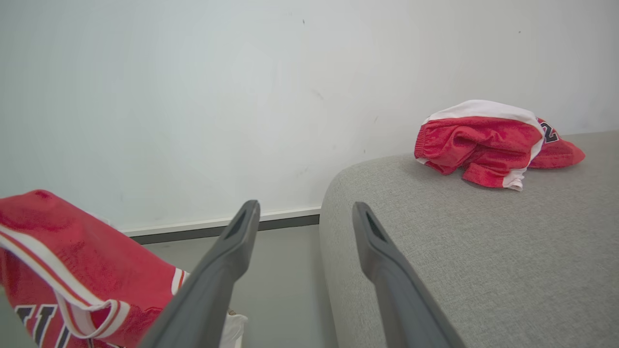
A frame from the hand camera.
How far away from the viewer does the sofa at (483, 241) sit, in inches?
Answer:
The camera is 9.6 inches from the sofa at (483, 241).
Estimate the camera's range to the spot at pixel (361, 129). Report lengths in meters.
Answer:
0.683 meters.
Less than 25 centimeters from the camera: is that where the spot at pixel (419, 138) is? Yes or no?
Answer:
No
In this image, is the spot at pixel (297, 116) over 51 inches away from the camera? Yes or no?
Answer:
No
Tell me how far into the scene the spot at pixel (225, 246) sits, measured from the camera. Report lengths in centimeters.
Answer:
That's 8.1 centimeters.
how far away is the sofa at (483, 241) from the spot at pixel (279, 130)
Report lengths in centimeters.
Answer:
Roughly 54.8 centimeters in a straight line.
